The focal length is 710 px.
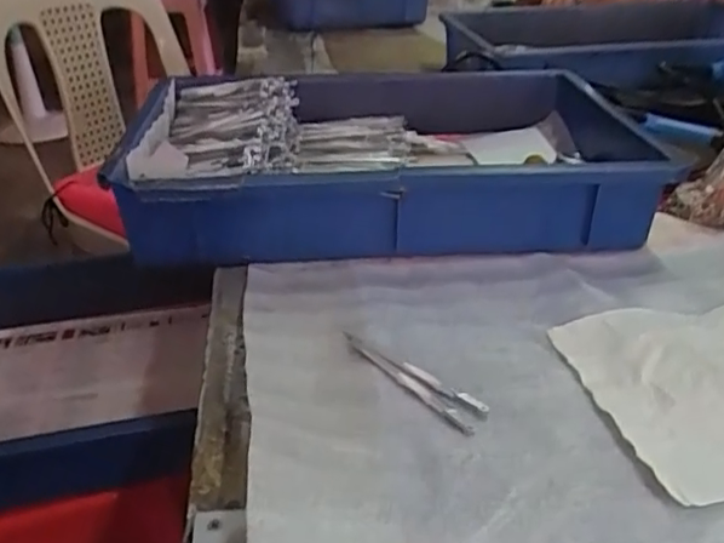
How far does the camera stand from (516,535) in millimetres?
321

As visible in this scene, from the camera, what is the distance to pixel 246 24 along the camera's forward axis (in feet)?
4.643

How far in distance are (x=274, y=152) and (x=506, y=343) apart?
0.261 m

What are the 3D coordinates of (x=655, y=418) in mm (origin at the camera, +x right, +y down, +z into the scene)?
(158, 79, 379)

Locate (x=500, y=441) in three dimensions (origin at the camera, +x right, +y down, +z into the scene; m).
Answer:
(0.073, 0.089, 0.370)

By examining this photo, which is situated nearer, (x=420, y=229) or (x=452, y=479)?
(x=452, y=479)

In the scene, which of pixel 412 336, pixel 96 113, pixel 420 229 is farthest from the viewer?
pixel 96 113

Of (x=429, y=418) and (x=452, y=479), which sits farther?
(x=429, y=418)

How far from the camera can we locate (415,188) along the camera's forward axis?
505 millimetres

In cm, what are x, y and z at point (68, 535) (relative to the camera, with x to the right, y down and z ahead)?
(-24.0, 21.5, 57.5)

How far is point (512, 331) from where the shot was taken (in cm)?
46.1

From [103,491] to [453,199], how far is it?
14.37 inches

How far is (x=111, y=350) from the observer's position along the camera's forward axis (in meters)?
0.728

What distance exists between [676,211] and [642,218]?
75 mm

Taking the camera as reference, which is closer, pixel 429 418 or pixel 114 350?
pixel 429 418

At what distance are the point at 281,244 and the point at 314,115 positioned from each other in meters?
0.291

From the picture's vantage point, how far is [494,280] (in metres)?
0.519

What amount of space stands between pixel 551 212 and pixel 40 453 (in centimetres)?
42.3

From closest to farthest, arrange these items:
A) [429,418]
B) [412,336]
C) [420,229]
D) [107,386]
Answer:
[429,418] < [412,336] < [420,229] < [107,386]

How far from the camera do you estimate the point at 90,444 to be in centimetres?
53.3

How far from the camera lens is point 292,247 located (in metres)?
0.527

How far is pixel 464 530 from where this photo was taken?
1.057ft

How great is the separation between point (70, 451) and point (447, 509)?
332mm
